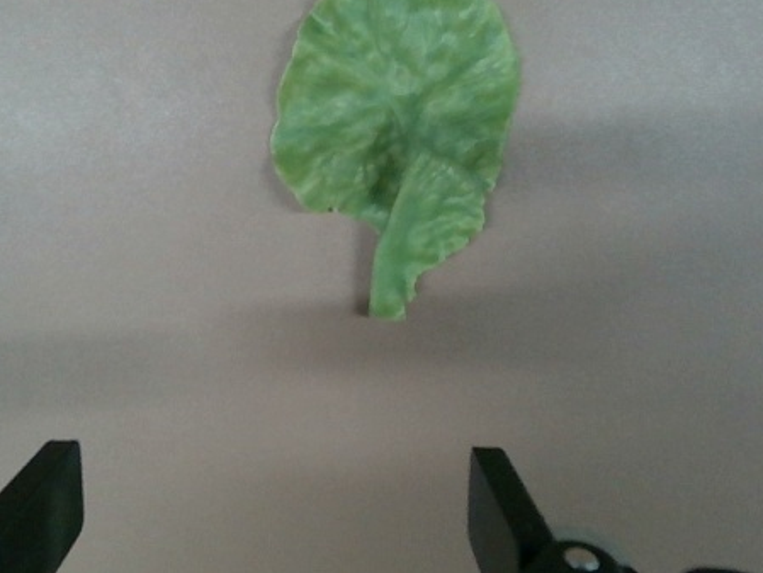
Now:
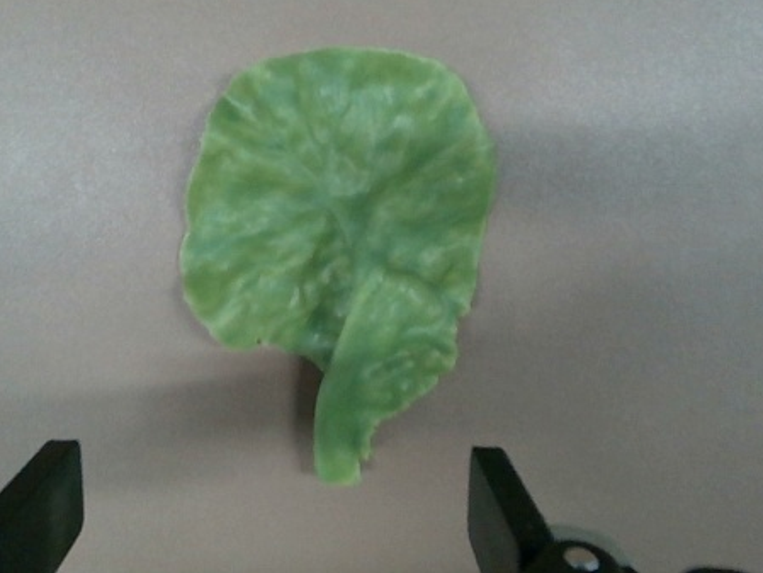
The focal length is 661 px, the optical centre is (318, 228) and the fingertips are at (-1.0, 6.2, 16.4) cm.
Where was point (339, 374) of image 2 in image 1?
[392, 232]
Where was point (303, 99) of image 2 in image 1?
[372, 18]
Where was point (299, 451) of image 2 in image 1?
[358, 297]
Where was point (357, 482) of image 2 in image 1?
[402, 319]
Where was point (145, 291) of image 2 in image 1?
[243, 167]
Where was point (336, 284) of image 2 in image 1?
[391, 166]
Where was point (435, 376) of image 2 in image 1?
[467, 237]
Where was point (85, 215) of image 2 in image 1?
[198, 106]
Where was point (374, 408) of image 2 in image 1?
[419, 261]
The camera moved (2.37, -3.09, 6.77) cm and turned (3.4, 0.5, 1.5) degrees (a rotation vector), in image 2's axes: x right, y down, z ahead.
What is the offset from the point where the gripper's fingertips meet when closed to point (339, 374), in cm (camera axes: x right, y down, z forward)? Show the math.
Same point in image 1: (392, 232)
Lens distortion: small
Without the rotation = (392, 232) rotated by (-3.4, -0.5, -1.5) degrees = (387, 269)
Parallax in y = 269 - 374 = -105 px
Pixels from centre = 269 - 228 = 41 px
Depth = (focal length * move down - pixels from centre * move ahead) / parallax = (661 * (-3.09) - 41 * 6.77) / (-105) = (-2042.49 - 277.57) / (-105) = -2320.06 / (-105) = 22.1 cm
Right of the camera = (x - centre x) * depth / focal length = (339 - 318) * 22.1 / 661 = 0.7 cm
Down from the camera = (y - centre y) * depth / focal length = (374 - 228) * 22.1 / 661 = 4.9 cm
Offset = (right, down, depth) - fingertips = (0.7, 4.9, 22.1) - (-1.0, 6.2, 16.4) = (1.7, -1.3, 5.7) cm
Between the fingers? no
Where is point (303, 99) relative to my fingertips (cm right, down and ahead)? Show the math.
Same point in image 1: (372, 18)
Lens distortion: small
Without the rotation = (372, 18) rotated by (-3.4, -0.5, -1.5) degrees = (360, 59)
Parallax in x = 360 - 303 = 57 px
Pixels from centre = 360 - 318 = 42 px
Depth = (focal length * move right - pixels from centre * move ahead) / parallax = (661 * 2.37 - 42 * 6.77) / 57 = (1566.57 - 284.34) / 57 = 1282.23 / 57 = 22.5 cm
Right of the camera = (x - centre x) * depth / focal length = (303 - 318) * 22.5 / 661 = -0.5 cm
Down from the camera = (y - centre y) * depth / focal length = (99 - 228) * 22.5 / 661 = -4.4 cm
Offset = (right, down, depth) - fingertips = (-0.5, -4.4, 22.5) - (-1.0, 6.2, 16.4) = (0.5, -10.6, 6.1) cm
Between the fingers? no
